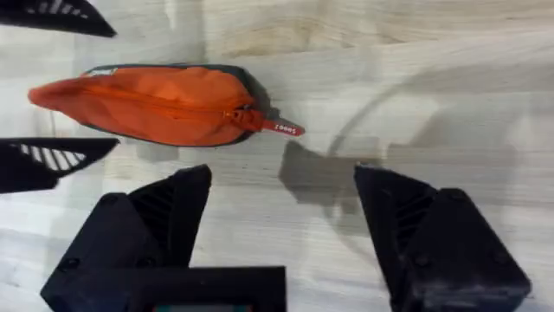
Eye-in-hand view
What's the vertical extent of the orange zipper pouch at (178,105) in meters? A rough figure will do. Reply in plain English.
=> I'd say 0.10m.
